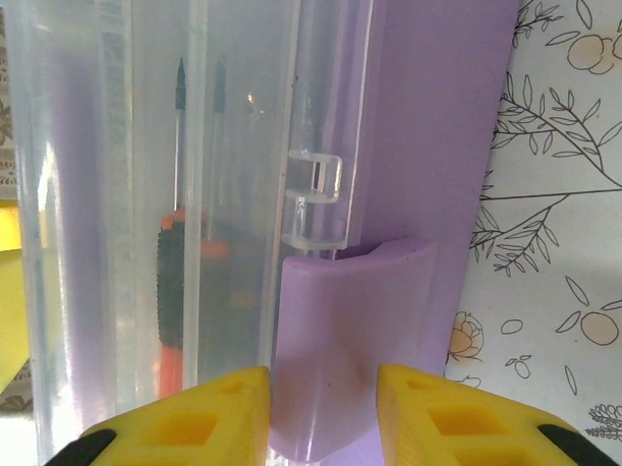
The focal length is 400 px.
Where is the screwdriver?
It is inside the clear plastic box.
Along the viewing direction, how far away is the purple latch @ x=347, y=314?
Somewhere near 8.3 cm.
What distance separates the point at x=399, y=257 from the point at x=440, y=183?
3.3 cm or so.
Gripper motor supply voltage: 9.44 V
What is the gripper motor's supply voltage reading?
9.44 V
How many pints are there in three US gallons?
24 pints
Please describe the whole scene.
A clear plastic box with purple parts sits on a surface printed with flowers, fruit and leafy branches. A screwdriver with a red and black handle can be seen through the plastic. Yellow gripper fingers reach in from the bottom of the view.
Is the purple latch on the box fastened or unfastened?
The latch looks unfastened, as it is swung out away from the clear catch.
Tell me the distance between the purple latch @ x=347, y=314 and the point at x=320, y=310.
0.7 cm
